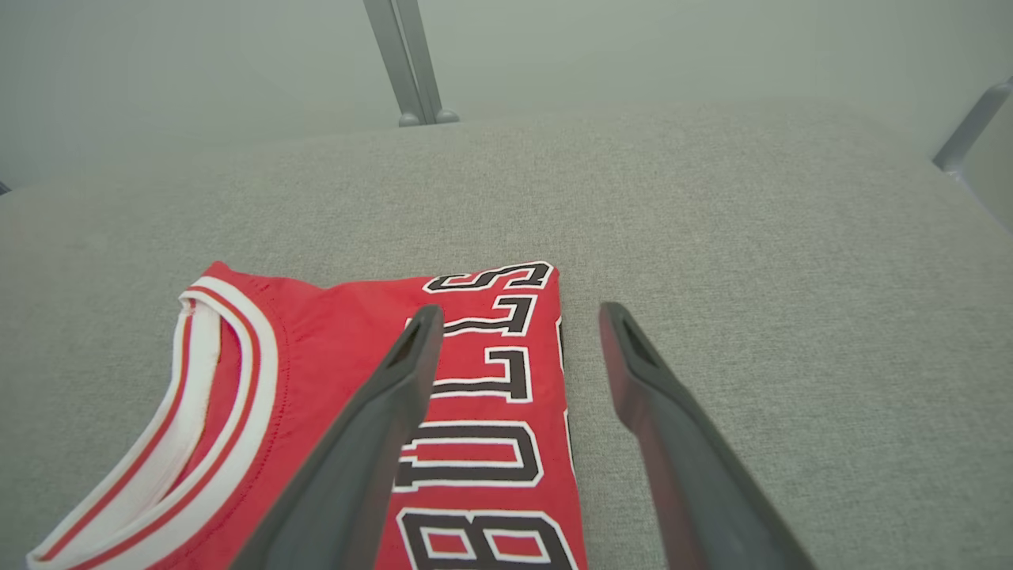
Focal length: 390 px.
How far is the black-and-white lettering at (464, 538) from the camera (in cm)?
14.9
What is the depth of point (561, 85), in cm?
63.3
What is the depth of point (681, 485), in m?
0.063
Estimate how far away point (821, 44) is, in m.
0.564
